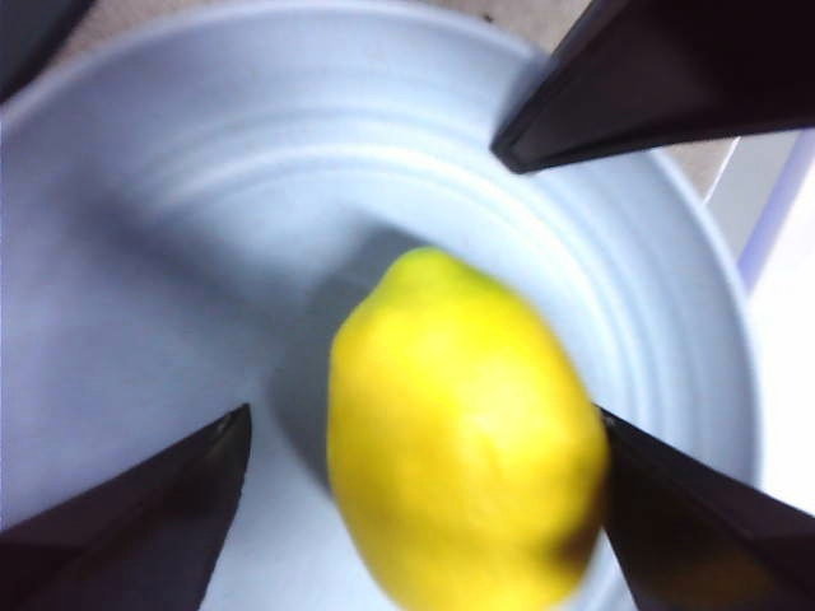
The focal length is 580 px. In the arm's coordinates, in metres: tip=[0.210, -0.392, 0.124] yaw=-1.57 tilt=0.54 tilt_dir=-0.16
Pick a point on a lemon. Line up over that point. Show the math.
Lemon: pixel (459, 446)
Going straight down, the gripper lands at: (421, 445)
Offset right in the image ≈ 0.004 m
Offset up in the image ≈ 0.002 m
Image right, in the arm's axes = (cos(yaw), sin(yaw)) = (cos(-1.57), sin(-1.57)) = (0.001, -1.000)
Image up, in the arm's axes = (-sin(yaw), cos(yaw)) = (1.000, 0.001)
Move = offset right × image right + offset up × image up = 0.004 × (0.001, -1.000) + 0.002 × (1.000, 0.001) = (0.002, -0.004) m
Goal = tip + move = (0.210, -0.392) + (0.002, -0.004) = (0.212, -0.396) m
Distance to move = √(0.002² + (-0.004)²) = 0.004 m
Lined up before the move (within 0.02 m)? 0.004 < 0.02, so yes
